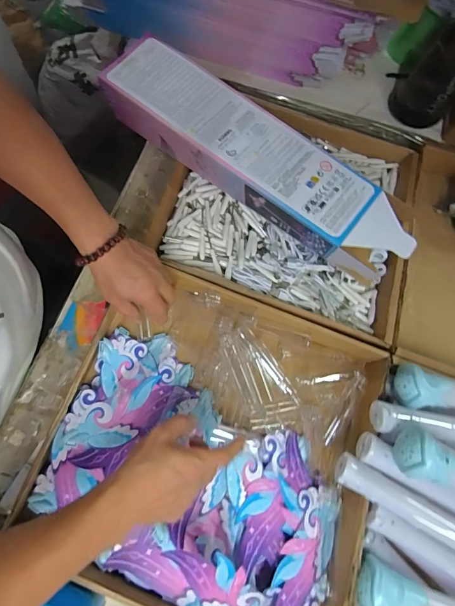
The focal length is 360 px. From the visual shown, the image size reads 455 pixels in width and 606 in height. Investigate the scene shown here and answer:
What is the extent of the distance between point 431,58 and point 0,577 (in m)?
0.882

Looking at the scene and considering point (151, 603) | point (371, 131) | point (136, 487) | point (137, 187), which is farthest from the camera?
point (371, 131)

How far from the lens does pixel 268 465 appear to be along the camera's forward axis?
0.516m

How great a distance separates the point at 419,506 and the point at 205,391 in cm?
27.0

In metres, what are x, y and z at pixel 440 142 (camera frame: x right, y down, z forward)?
(0.400, -0.310, 0.690)

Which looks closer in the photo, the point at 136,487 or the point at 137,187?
the point at 136,487

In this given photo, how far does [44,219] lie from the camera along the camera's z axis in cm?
68.2

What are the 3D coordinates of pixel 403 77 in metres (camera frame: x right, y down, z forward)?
(0.363, -0.471, 0.722)

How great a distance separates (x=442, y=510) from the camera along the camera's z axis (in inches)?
19.06

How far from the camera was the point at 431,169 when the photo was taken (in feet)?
2.195

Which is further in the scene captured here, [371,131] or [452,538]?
[371,131]

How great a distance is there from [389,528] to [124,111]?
641mm

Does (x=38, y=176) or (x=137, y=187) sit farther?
(x=137, y=187)

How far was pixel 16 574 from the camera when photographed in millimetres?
303

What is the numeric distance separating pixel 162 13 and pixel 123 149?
637 millimetres

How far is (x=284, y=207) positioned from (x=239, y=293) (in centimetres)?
14.3

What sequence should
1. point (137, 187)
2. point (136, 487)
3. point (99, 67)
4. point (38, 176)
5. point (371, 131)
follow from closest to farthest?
1. point (38, 176)
2. point (136, 487)
3. point (137, 187)
4. point (371, 131)
5. point (99, 67)

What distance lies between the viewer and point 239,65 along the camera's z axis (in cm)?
63.9

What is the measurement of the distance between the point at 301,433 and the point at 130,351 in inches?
10.29

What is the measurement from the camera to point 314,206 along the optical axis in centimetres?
44.0

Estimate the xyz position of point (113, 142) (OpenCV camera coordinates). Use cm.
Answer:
(-39.4, -55.5, 113.2)

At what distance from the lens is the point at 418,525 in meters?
0.478

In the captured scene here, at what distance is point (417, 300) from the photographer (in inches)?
25.18
